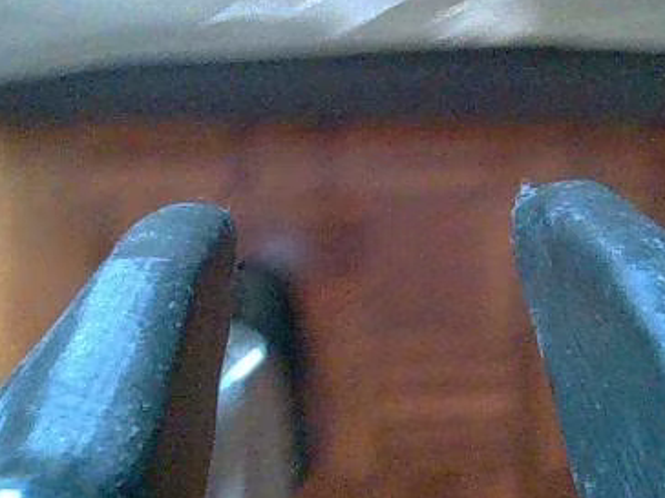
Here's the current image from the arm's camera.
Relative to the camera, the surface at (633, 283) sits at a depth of 0.07 meters.
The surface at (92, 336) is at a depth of 0.07 meters.
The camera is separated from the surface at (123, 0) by 0.32 meters.
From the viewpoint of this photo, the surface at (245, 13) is 0.34 meters away.
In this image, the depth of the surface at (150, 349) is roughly 0.07 meters.
